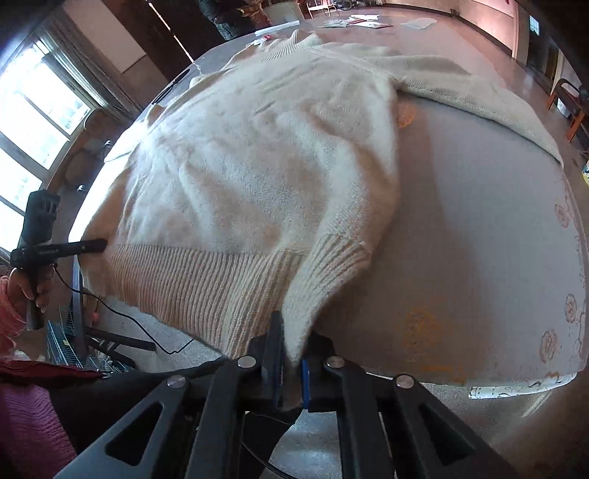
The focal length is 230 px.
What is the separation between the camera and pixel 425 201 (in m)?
0.113

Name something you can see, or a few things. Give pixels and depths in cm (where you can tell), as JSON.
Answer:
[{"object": "tablecloth", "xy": [496, 258]}, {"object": "cable", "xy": [131, 318]}, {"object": "sweater", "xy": [257, 165], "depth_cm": 15.1}]

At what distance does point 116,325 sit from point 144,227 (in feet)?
5.217

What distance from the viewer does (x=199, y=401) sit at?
0.061m

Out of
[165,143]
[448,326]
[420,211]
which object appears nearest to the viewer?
[448,326]

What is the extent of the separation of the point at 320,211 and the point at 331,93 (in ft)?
0.388

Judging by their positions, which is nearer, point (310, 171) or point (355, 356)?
point (355, 356)

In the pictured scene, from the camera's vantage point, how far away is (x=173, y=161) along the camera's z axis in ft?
0.641

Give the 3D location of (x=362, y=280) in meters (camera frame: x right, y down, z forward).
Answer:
(0.037, 0.011, 0.114)

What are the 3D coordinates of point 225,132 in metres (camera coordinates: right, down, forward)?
(-0.059, -0.116, 0.181)

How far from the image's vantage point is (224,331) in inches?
4.86

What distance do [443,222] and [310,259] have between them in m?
0.079

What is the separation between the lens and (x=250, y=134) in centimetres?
16.7

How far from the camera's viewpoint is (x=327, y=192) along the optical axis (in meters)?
0.125

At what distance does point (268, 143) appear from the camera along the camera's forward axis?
0.156 m

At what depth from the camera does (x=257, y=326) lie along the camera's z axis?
0.375 ft

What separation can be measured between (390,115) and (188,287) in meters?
0.185

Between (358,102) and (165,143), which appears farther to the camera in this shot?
(165,143)
